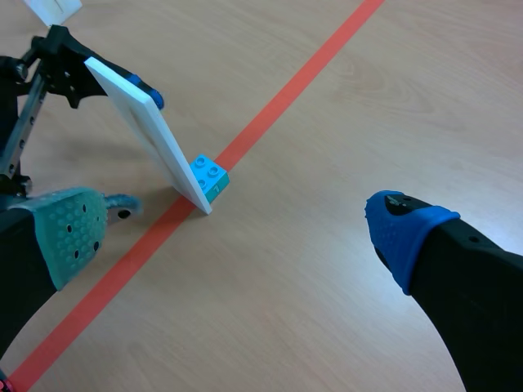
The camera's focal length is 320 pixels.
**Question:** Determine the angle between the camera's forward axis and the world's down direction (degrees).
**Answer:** 25°

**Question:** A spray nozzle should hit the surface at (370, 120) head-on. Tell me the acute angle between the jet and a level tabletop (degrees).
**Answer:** 90°

